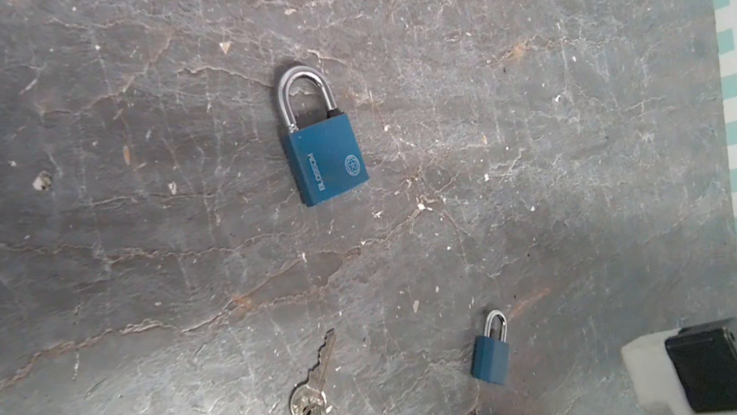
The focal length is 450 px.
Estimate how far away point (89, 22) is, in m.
0.182
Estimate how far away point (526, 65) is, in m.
0.346
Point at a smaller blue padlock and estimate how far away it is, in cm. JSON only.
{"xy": [489, 347], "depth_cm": 28.1}
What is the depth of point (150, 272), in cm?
18.6
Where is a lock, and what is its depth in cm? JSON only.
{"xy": [322, 152], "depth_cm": 22.1}
